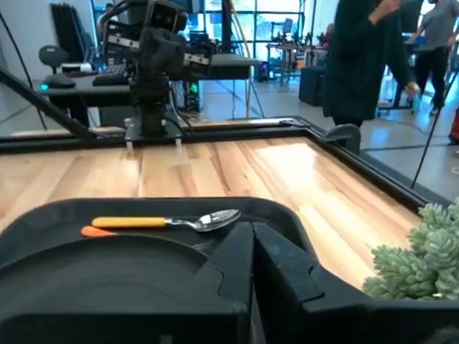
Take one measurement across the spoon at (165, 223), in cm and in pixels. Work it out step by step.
True span: about 17.4 cm
Opposite edges: (99, 227), (235, 220)
Apparent span = sqrt((235 - 99)^2 + (227 - 220)^2) = 136 px
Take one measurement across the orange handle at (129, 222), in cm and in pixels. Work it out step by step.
True span: about 9.6 cm
Opposite edges: (91, 222), (165, 222)
Apparent span = 165 - 91 = 74 px
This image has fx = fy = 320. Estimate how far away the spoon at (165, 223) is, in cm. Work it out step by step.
Distance = focal length * true span / apparent span = 320 * 17.4 / 136 = 40.9 cm
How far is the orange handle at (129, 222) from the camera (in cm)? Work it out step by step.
Distance = focal length * true span / apparent span = 320 * 9.6 / 74 = 41.5 cm
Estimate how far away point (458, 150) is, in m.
3.24
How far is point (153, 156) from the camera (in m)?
0.66
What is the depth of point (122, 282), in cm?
31.7
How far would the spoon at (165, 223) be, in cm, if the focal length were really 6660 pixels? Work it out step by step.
Distance = focal length * true span / apparent span = 6660 * 17.4 / 136 = 852.1 cm
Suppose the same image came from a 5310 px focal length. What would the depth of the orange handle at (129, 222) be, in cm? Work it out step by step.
Distance = focal length * true span / apparent span = 5310 * 9.6 / 74 = 688.9 cm
